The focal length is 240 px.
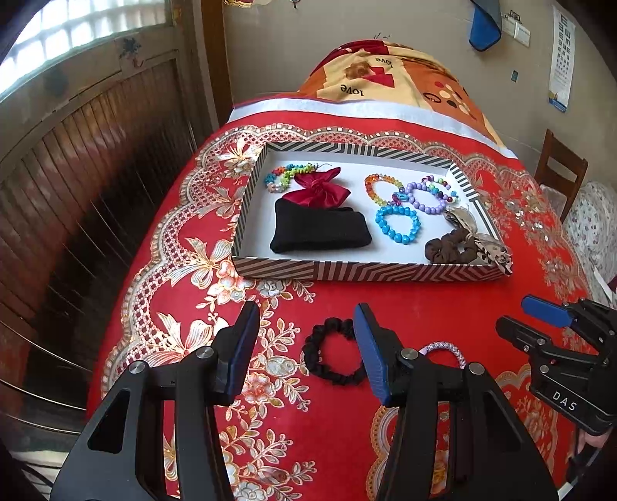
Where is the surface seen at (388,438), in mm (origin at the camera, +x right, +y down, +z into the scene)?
(70, 156, 146)

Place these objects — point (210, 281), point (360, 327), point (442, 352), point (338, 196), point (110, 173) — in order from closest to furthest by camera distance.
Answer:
point (360, 327), point (442, 352), point (210, 281), point (338, 196), point (110, 173)

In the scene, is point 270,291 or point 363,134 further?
point 363,134

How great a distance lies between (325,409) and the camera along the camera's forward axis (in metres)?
0.165

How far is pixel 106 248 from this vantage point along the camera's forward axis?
0.306 meters

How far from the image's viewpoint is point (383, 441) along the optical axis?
0.474 feet

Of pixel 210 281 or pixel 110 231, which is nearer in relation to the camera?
pixel 210 281

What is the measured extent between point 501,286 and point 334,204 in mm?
248

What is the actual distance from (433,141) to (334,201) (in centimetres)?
28.7

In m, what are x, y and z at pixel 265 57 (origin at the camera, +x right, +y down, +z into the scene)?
(-0.123, -0.608, 0.550)

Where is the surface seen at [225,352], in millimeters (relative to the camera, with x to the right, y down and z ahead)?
(-29, 37, 78)

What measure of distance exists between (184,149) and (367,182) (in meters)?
0.494

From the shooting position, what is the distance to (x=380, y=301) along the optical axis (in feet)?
0.741

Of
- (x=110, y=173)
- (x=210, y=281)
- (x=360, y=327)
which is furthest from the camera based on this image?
(x=110, y=173)

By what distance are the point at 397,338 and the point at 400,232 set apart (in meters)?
0.218

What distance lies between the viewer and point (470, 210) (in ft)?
0.980

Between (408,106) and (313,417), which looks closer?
(313,417)

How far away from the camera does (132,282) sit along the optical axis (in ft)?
0.757

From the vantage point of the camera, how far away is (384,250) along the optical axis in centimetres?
26.2

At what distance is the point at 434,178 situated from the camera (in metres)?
0.351

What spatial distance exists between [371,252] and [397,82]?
45.1cm

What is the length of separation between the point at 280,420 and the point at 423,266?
18.9 centimetres

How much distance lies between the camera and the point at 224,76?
0.571 m
